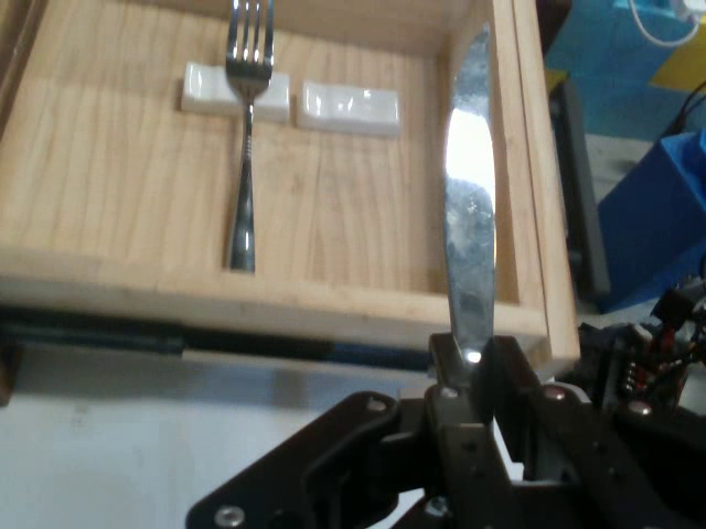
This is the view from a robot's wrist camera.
As for the surface at (91, 451) and the fork at (249, 85), the farther away is the fork at (249, 85).
Looking at the surface at (573, 396) and the surface at (27, 389), what sits nearer the lens is the surface at (573, 396).
Of the surface at (99, 278) and the surface at (417, 103), the one sitting further away is the surface at (417, 103).
As the crow flies, the surface at (417, 103) to the fork at (249, 85) is 136 mm.
